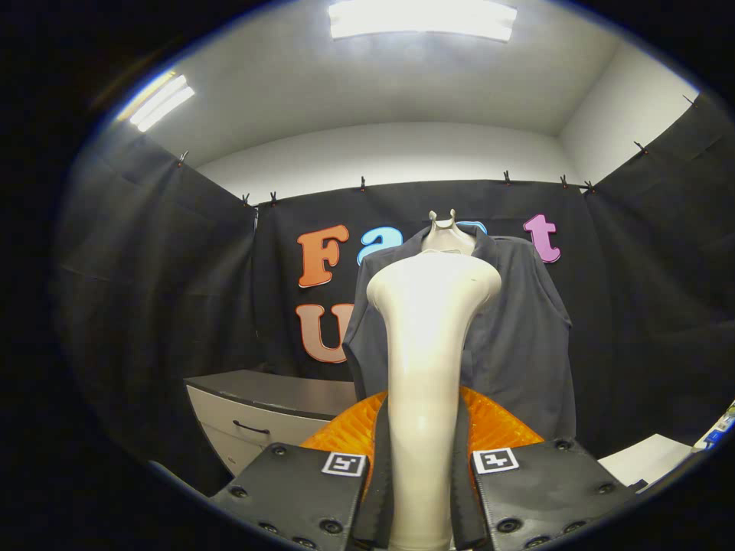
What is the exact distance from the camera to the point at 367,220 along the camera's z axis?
1.332 metres

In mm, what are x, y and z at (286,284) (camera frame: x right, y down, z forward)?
(-446, 50, 1325)

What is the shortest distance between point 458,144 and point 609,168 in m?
1.549

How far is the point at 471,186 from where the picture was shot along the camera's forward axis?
1248 millimetres

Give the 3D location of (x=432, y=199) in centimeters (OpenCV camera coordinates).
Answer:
(34.0, -48.3, 128.1)

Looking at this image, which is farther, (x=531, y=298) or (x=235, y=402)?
(x=235, y=402)

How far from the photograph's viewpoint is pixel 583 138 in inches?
57.10

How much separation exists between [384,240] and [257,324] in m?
0.878

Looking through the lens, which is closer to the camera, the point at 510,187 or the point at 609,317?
the point at 609,317

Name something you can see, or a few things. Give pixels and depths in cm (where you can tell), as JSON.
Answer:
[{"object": "pale hanger", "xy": [444, 229]}, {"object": "garment", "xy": [523, 337], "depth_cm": 40.8}, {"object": "grey cabinet", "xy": [262, 405], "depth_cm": 48.7}]

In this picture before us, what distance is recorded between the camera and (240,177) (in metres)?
2.465

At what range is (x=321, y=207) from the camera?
1431mm

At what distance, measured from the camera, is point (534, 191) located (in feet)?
3.777

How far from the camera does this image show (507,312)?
44.0 cm

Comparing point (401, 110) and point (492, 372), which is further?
point (401, 110)

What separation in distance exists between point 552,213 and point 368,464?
1511mm

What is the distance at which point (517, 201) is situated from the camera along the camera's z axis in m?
1.150

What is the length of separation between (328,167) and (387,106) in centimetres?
104.5
